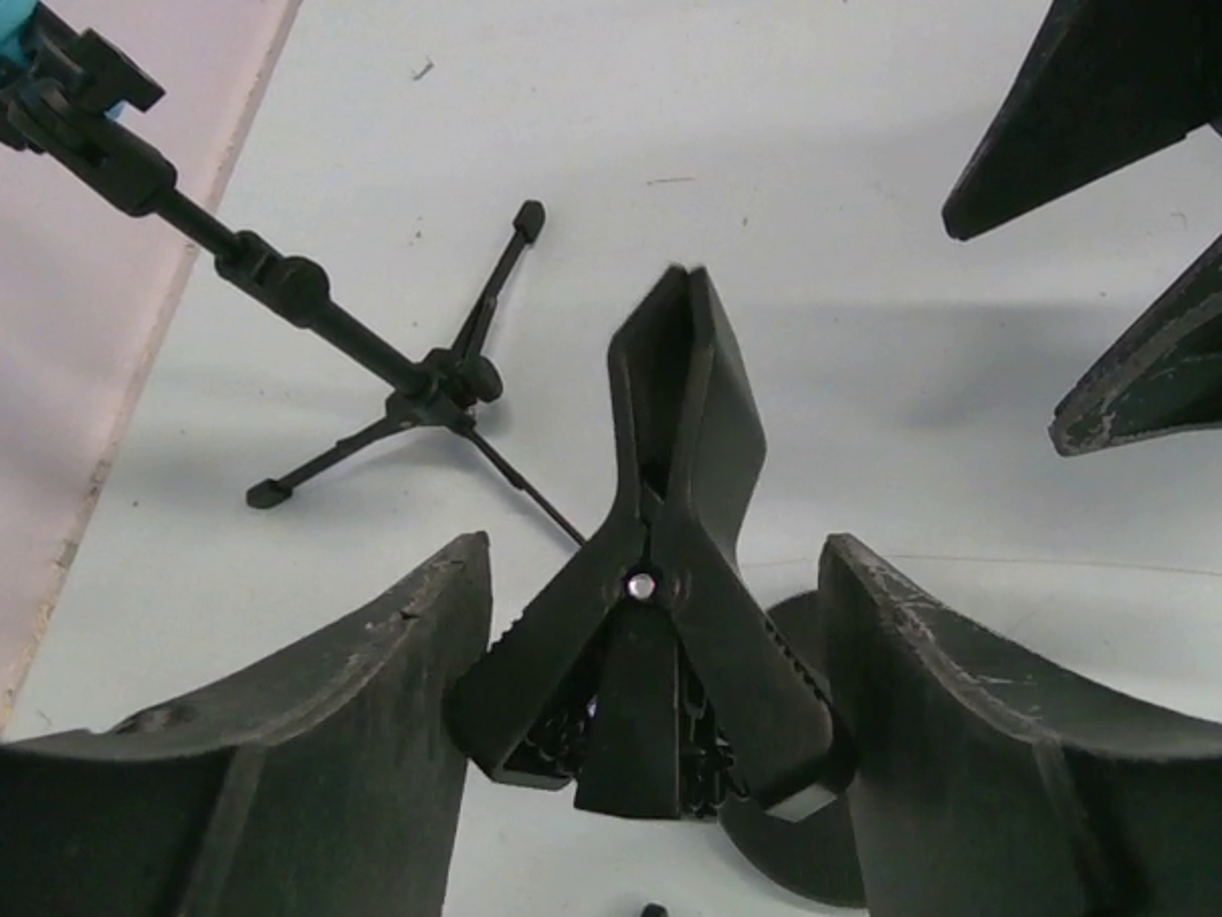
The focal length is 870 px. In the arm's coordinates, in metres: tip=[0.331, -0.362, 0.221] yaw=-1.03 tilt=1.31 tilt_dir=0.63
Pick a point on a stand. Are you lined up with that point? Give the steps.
Stand: pixel (51, 99)
Where the gripper would land if lowered vertically: (846, 709)
Offset right in the image ≈ -0.168 m
Offset up in the image ≈ 0.139 m
Image right, in the arm's axes = (cos(yaw), sin(yaw)) = (cos(-1.03), sin(-1.03)) = (0.515, -0.857)
Image up, in the arm's axes = (-sin(yaw), cos(yaw)) = (0.857, 0.515)
Move = offset right × image right + offset up × image up = -0.168 × (0.515, -0.857) + 0.139 × (0.857, 0.515) = (0.033, 0.216) m
New position = tip + move = (0.331, -0.362) + (0.033, 0.216) = (0.364, -0.146) m
Distance to move = √(0.033² + 0.216²) = 0.219 m
Lined up (within 0.02 m)? 0.219 ≥ 0.02, so no
